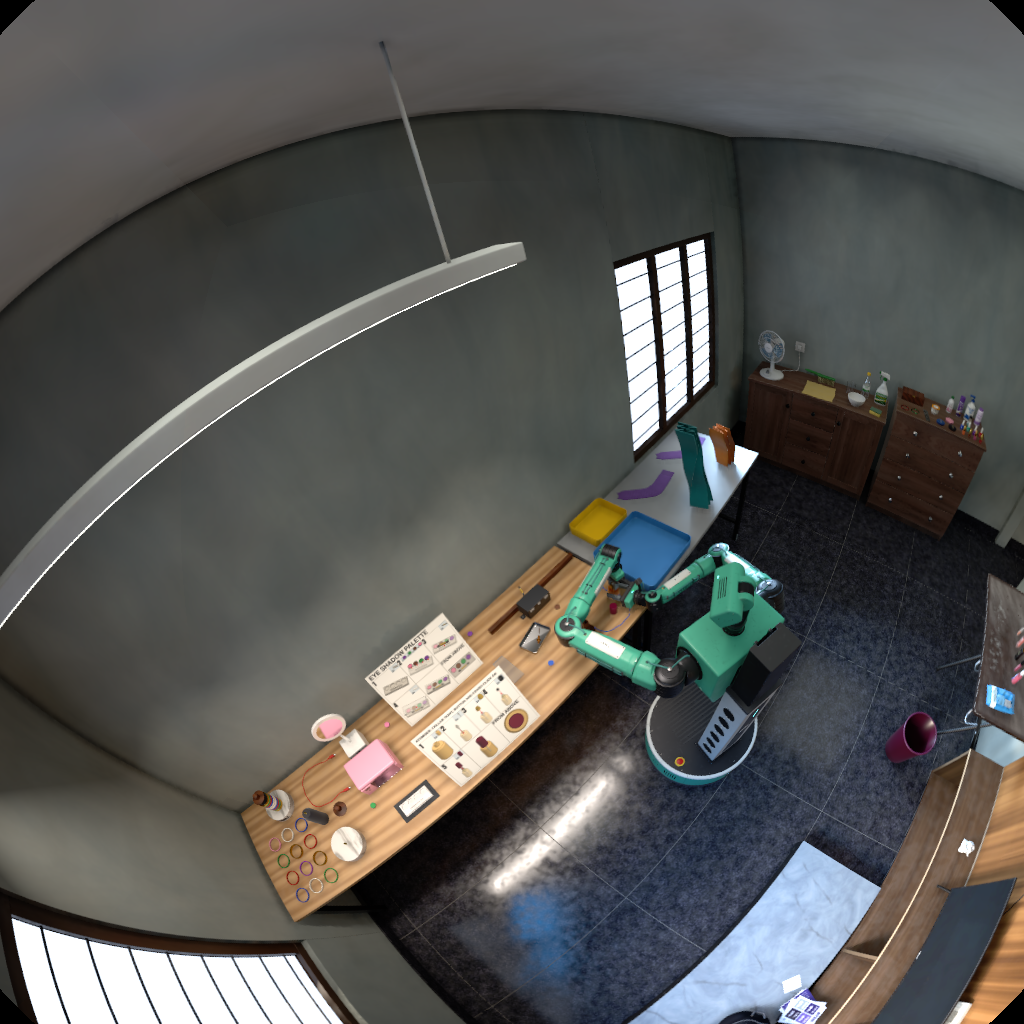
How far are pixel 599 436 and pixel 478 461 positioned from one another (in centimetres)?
78.9

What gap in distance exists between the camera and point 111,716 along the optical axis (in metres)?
0.844

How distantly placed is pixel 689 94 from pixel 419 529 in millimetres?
2014

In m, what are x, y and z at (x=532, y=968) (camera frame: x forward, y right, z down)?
(1.169, 0.099, 2.201)

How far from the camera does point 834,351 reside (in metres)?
2.531

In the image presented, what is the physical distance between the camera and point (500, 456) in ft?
5.555

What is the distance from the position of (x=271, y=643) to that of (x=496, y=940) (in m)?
1.831

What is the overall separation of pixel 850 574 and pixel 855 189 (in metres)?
2.762

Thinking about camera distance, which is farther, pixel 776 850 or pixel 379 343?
pixel 776 850

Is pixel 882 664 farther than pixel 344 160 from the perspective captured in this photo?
Yes

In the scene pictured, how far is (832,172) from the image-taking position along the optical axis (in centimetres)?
162.6

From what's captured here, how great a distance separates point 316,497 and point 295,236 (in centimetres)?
77.5

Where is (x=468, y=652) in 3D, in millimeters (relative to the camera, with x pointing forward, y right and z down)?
(1719, -185, 597)

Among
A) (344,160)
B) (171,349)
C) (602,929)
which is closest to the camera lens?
(171,349)

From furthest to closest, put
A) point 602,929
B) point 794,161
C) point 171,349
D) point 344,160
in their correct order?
point 794,161
point 602,929
point 344,160
point 171,349

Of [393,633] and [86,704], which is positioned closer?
[86,704]

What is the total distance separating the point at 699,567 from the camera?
1676 mm

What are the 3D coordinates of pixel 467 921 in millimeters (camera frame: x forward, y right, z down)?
(1415, -226, 2079)

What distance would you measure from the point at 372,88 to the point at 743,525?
3.302m

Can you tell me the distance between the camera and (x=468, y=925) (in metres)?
1.396

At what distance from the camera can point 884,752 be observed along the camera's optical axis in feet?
4.666

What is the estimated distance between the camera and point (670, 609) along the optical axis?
2570 millimetres

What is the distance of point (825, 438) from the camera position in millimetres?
2686
